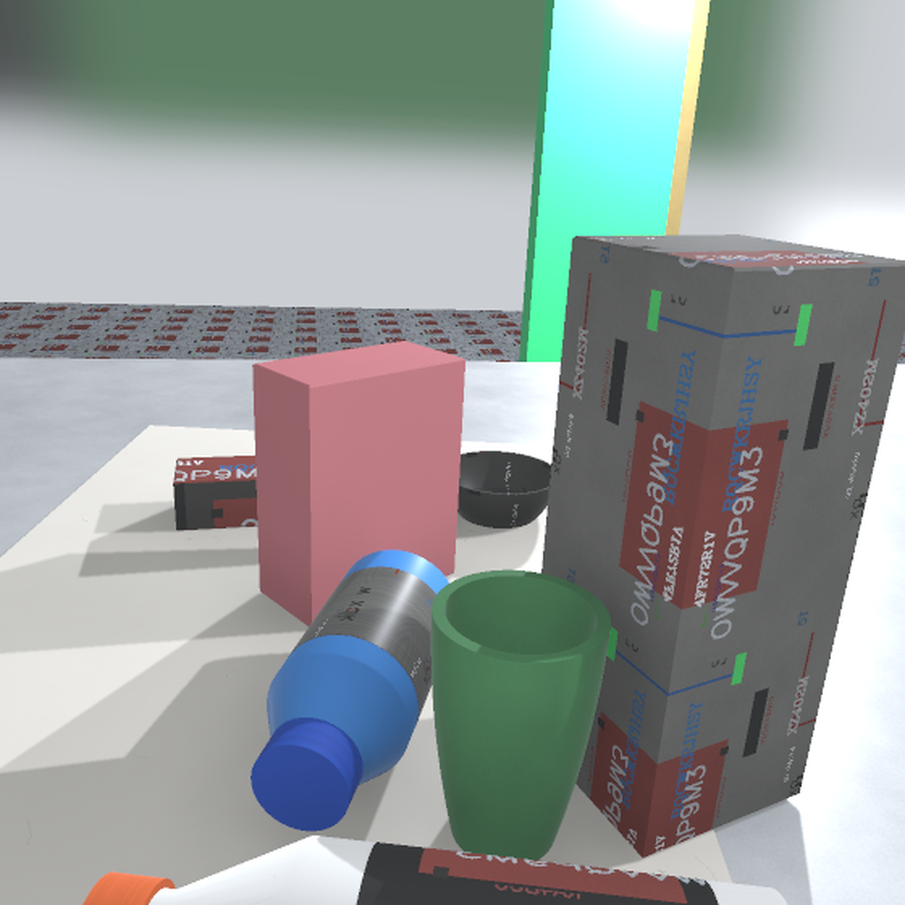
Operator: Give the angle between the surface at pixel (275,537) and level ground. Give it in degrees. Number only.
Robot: 90
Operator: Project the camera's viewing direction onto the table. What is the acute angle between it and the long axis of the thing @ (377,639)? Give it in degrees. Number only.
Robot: 11
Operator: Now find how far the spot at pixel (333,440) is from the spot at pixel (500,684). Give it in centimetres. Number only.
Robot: 15.5
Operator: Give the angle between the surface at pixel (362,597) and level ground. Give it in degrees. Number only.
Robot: 8
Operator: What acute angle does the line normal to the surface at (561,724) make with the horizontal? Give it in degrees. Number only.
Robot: 4
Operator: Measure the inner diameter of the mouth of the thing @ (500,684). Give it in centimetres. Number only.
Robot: 4.3
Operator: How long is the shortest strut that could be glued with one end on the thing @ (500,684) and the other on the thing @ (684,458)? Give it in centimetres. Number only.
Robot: 0.6
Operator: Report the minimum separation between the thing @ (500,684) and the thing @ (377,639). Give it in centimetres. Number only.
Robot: 1.2
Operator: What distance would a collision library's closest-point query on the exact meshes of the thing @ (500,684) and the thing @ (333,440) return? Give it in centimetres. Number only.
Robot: 10.8
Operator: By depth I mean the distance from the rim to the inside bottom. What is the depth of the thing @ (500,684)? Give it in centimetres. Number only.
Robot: 7.3
